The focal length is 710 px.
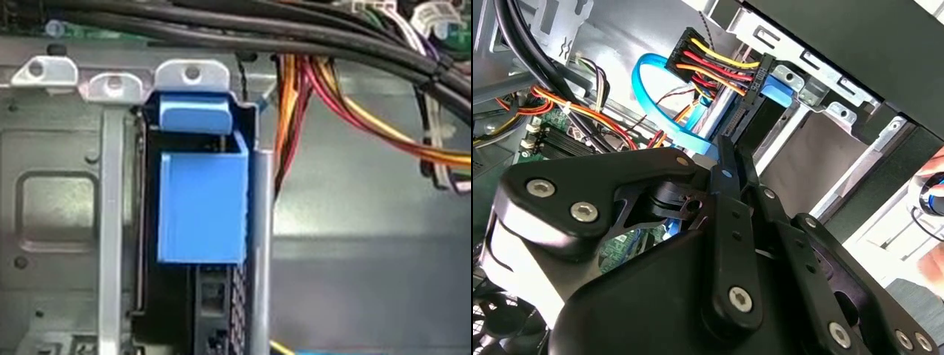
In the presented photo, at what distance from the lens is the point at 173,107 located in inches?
6.39

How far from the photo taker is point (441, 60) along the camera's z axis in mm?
254

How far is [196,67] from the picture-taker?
0.165 metres

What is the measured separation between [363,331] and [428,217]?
0.201ft

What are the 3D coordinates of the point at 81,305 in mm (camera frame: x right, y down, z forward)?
(-70, 58, 325)

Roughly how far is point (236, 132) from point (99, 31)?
142mm

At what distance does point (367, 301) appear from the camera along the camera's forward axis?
1.138 ft

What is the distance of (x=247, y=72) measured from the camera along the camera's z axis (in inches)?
10.33

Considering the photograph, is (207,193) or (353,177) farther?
(353,177)

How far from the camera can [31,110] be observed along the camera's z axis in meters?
0.310

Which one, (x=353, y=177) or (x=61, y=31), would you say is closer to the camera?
(x=61, y=31)

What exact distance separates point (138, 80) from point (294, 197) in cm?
18.1

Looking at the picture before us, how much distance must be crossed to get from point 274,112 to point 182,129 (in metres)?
0.102

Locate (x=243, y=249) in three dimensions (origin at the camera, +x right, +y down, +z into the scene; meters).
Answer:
(0.002, 0.017, 0.173)

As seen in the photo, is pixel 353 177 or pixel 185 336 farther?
pixel 353 177

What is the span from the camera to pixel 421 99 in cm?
26.8

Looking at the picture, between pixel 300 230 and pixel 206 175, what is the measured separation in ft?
0.574

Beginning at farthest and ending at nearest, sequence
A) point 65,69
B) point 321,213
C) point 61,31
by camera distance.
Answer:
point 321,213 → point 61,31 → point 65,69

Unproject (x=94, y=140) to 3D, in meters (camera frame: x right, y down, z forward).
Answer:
(-0.063, -0.017, 0.315)

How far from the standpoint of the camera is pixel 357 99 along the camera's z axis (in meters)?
0.334

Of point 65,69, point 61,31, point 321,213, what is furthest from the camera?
point 321,213

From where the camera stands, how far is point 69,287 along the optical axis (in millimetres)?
323

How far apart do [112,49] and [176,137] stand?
0.149 m
